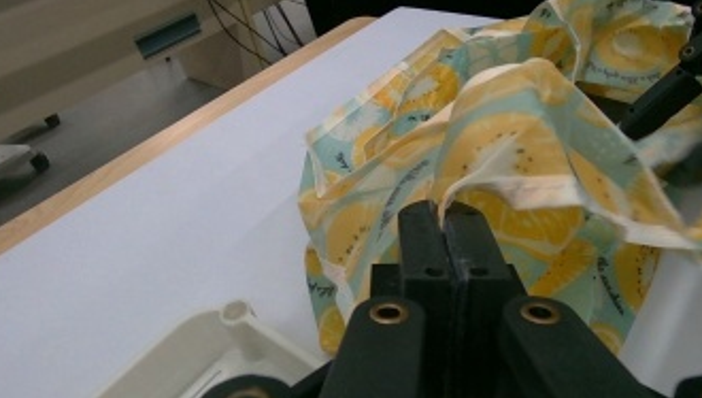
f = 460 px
Tell me how far it is between the cloth at [535, 150] and the spot at pixel [447, 267]. Report lengths in meters. 0.059m
Could you check if the spot at pixel [298, 22] is closer to the camera than 4m? Yes
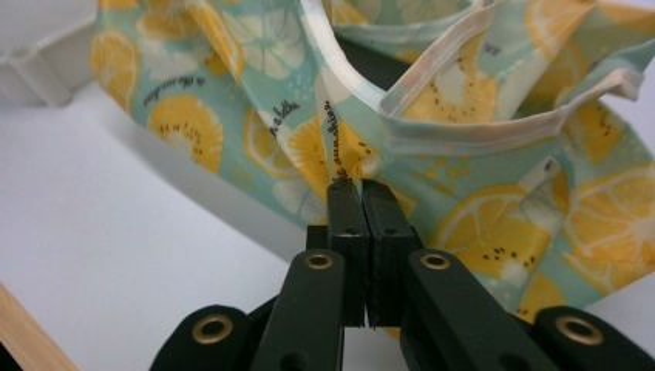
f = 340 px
Tell me how far it is between the spot at pixel [411, 350] and the spot at pixel [623, 277]. Report lengths in meters. 0.083m
Could you check if the spot at pixel [102, 138] is closer to the camera than 0.09m? No
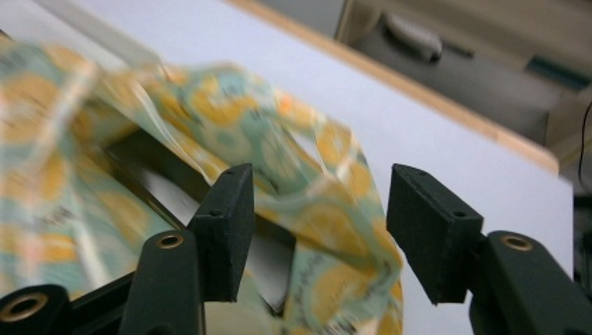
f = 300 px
Tell me how far it is between the cloth at [211, 117] and the spot at pixel [300, 187]. Report lengths in meters. 0.087m
Could you check if the spot at pixel [341, 88] is closer to the camera than 0.8m? Yes
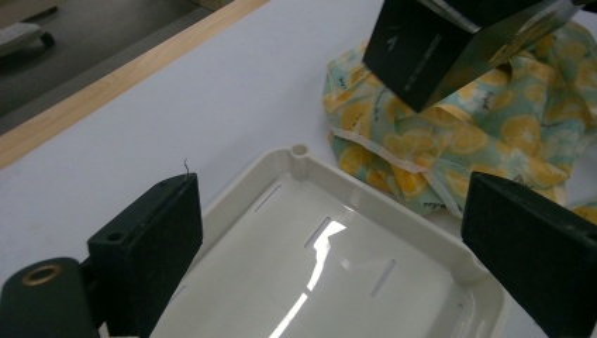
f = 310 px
Tell me how far it is between the box at [437, 48] and the tray at [296, 151]. Report lengths in meters. 0.151m
Could you check if the tray at [296, 151] is closer to the camera than 0.2m? No
